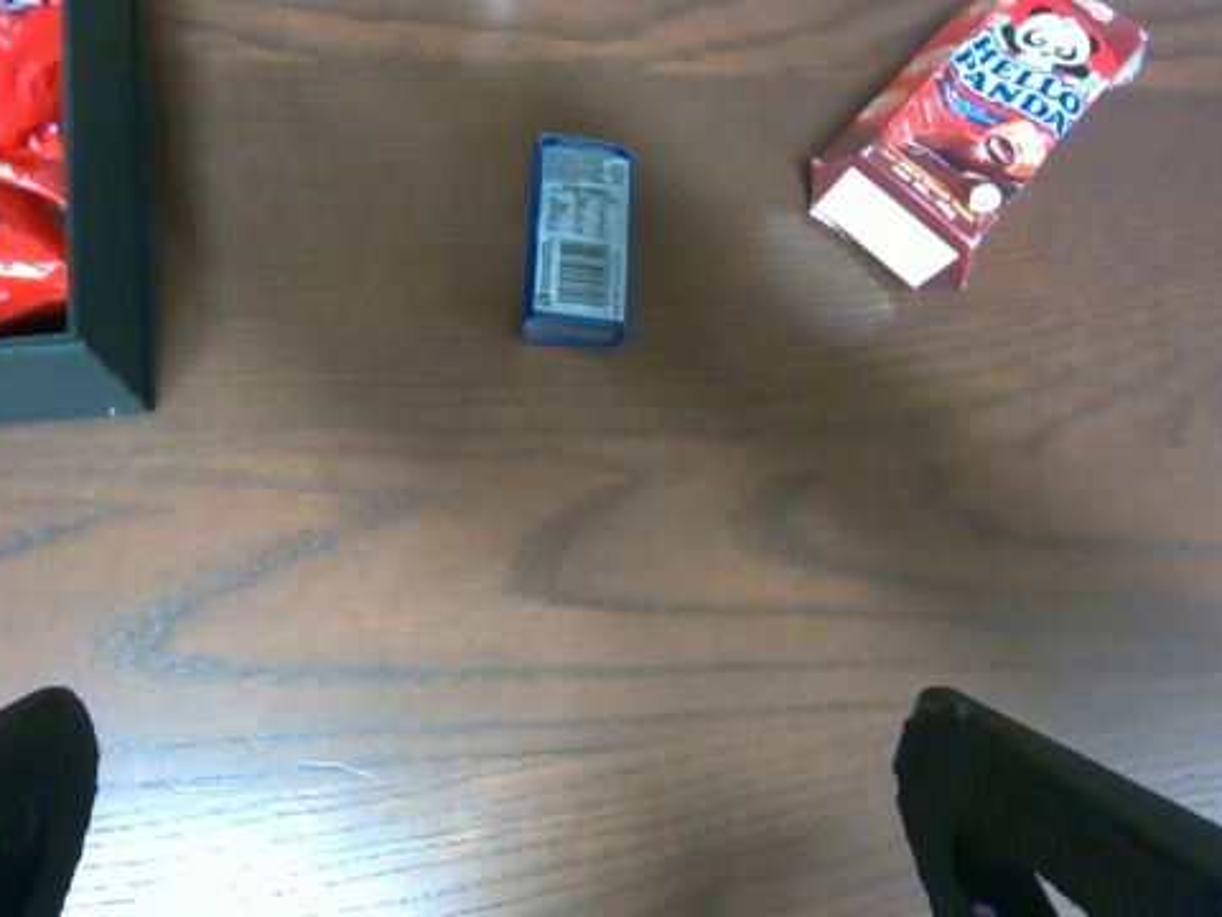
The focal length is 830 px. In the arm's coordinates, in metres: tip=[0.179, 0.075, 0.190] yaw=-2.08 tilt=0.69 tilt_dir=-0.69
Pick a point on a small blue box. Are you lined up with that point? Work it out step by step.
Small blue box: pixel (579, 284)
Going straight down, the gripper lands at: (407, 693)
Gap right in the picture ≈ 0.057 m
Gap up in the picture ≈ 0.148 m
Picture right, in the arm's axes = (cos(yaw), sin(yaw)) = (cos(-2.08), sin(-2.08)) = (-0.487, -0.873)
Picture up, in the arm's axes = (-sin(yaw), cos(yaw)) = (0.873, -0.487)
Move = gap right × picture right + gap up × picture up = 0.057 × (-0.487, -0.873) + 0.148 × (0.873, -0.487) = (0.101, -0.122) m
Goal = tip + move = (0.179, 0.075) + (0.101, -0.122) = (0.280, -0.047) m
Length of the move = √(0.101² + (-0.122)²) = 0.158 m
Lined up (within 0.02 m)? 0.158 ≥ 0.02, so no
